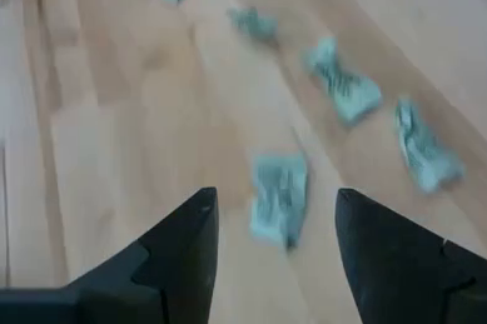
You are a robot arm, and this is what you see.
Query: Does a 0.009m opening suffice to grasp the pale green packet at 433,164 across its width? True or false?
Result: False.
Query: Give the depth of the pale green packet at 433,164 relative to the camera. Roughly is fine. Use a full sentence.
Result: The distance from the camera to the pale green packet at 433,164 is 21cm.
